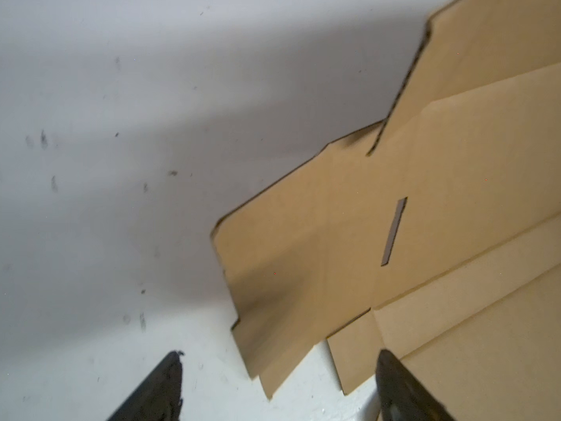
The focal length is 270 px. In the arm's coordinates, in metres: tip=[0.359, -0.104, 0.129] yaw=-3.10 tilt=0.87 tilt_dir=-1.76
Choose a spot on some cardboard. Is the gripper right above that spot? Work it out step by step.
Cardboard: pixel (519, 125)
Spot straight below the gripper: (238, 340)
Error right in the image ~ 0.117 m
Error up in the image ~ 0.096 m
Image right, in the arm's axes = (cos(yaw), sin(yaw)) = (cos(-3.10), sin(-3.10)) = (-0.999, -0.042)
Image up, in the arm's axes = (-sin(yaw), cos(yaw)) = (0.042, -0.999)
Move = error right * image right + error up * image up = 0.117 * (-0.999, -0.042) + 0.096 * (0.042, -0.999) = (-0.113, -0.101) m
Goal = tip + move = (0.359, -0.104) + (-0.113, -0.101) = (0.246, -0.205) m
Distance to move = sqrt((-0.113)**2 + (-0.101)**2) = 0.152 m
Lined up (within 0.02 m)? 0.152 >= 0.02, so no
